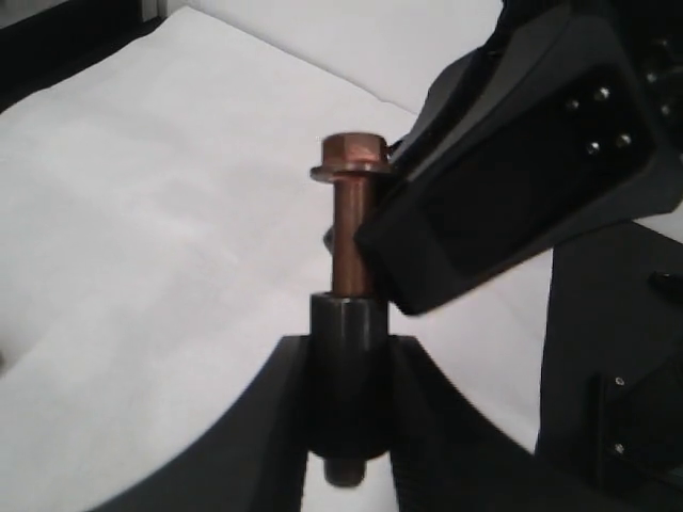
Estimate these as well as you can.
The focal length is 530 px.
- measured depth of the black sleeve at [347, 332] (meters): 0.107
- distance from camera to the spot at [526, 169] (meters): 0.106
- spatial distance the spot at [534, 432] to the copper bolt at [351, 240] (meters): 0.407
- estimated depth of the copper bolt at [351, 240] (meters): 0.112
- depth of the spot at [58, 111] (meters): 0.553
